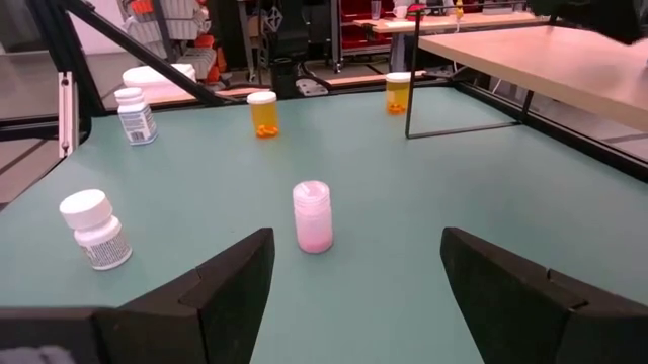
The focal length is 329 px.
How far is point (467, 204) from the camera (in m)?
0.355
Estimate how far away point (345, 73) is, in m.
3.509
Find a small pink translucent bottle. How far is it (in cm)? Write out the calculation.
Pixel: (310, 217)
Opposite edges: (309, 180), (317, 253)
Size in pixels = √((317 - 309)² + (253 - 180)²) = 73 px
Physical size ≈ 6.7 cm
Distance from the camera = focal length × physical size / size in pixels = 329 × 6.7 / 73 = 30.2 cm
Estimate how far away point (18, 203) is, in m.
0.391
